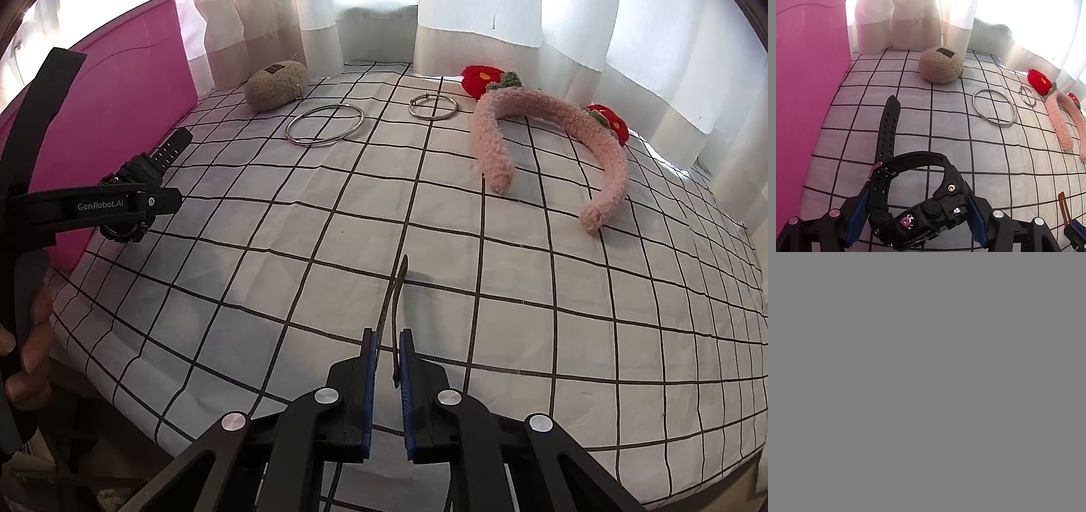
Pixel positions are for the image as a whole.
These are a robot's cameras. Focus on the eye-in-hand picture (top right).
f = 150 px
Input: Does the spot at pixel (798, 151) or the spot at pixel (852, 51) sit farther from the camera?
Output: the spot at pixel (852, 51)
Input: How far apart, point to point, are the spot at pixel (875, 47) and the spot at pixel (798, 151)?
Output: about 234 mm
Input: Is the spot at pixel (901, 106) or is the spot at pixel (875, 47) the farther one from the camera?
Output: the spot at pixel (875, 47)
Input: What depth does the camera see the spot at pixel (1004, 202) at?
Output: about 135 mm
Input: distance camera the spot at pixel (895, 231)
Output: about 60 mm
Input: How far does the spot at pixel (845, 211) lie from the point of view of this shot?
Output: about 66 mm
